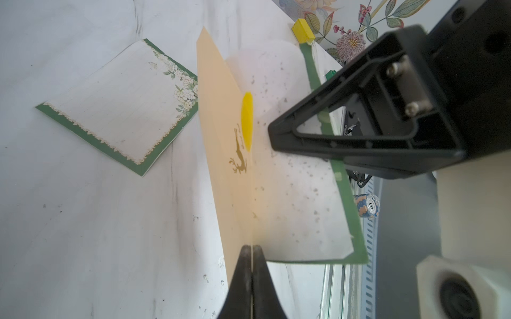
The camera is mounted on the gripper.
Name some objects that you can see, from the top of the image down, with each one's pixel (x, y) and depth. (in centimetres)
1. yellow block: [303, 32]; 47.6 cm
2. green bordered paper: [131, 109]; 24.1 cm
3. green bordered paper: [359, 255]; 8.3 cm

